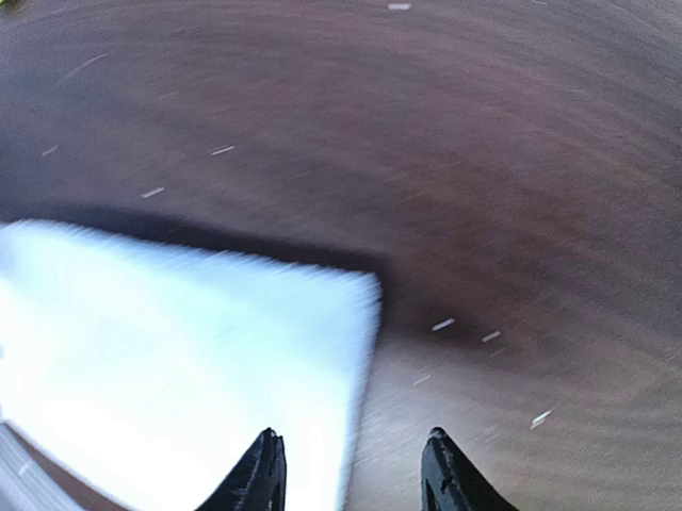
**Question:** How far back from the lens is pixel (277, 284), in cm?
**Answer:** 14.1 centimeters

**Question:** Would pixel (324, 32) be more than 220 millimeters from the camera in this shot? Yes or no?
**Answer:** no

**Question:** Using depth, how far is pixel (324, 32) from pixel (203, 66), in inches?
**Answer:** 2.7 inches

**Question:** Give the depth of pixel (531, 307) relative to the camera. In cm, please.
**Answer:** 13.7 centimeters

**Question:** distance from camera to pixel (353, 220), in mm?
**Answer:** 150 millimeters

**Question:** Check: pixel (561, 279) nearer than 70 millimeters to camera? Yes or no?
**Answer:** no

